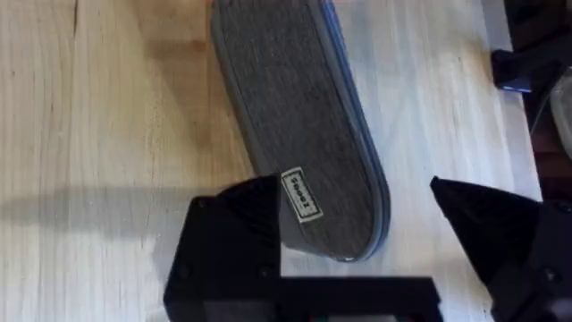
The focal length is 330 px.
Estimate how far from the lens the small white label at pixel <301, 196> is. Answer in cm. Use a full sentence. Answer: In this image, the depth of the small white label at pixel <301, 196> is roughly 22.1 cm.
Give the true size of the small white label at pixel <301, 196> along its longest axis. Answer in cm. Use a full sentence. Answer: The maximum extent of the small white label at pixel <301, 196> is roughly 3.8 cm.
